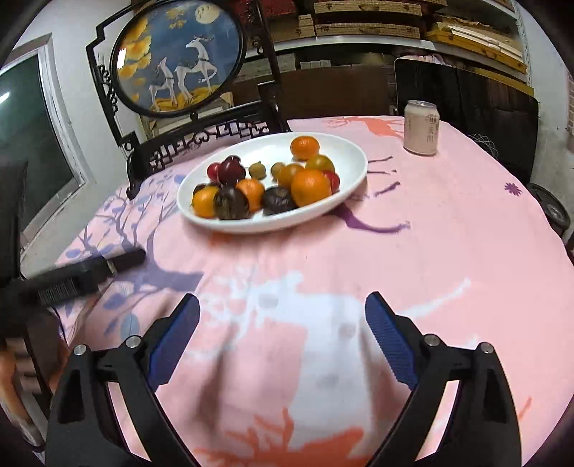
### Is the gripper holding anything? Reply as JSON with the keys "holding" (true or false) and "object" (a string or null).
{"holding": false, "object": null}

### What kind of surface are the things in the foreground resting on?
A glossy pink printed tabletop

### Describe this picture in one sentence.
Two dark gripper fingers reach over a shiny, patterned table holding a white dish of fruit and a can, with a round decorated panel on a dark ornate stand behind them.

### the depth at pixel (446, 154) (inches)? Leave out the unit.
11.7

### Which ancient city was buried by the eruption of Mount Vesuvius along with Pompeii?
Herculaneum

